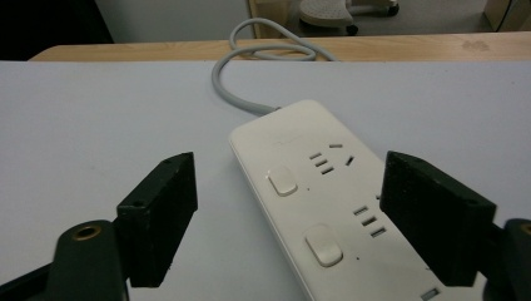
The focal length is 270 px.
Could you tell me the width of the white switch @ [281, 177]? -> 12 millimetres
